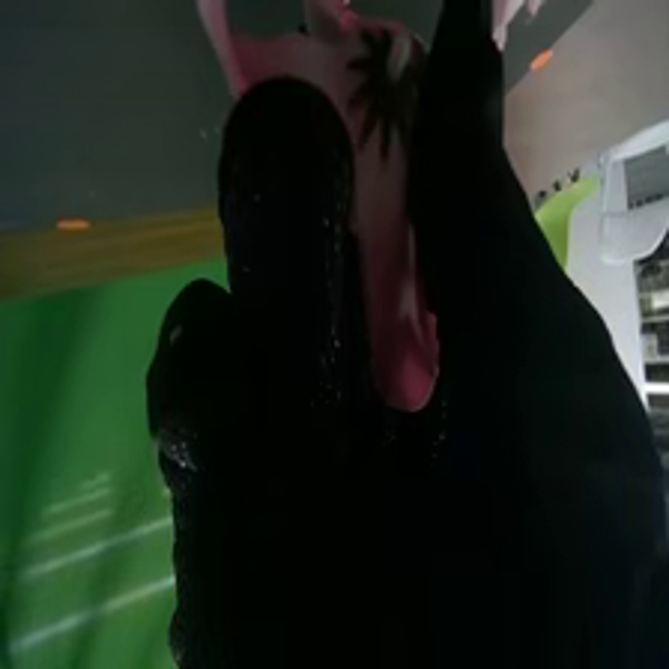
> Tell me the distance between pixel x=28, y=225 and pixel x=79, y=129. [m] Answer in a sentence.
Pixel x=79, y=129 lies at a distance from pixel x=28, y=225 of about 0.103 m.
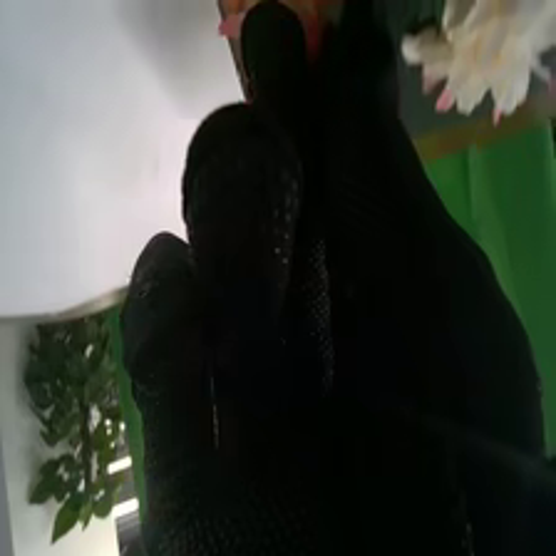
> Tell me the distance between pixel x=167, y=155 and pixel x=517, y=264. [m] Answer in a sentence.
Pixel x=517, y=264 lies at a distance from pixel x=167, y=155 of about 1.411 m.
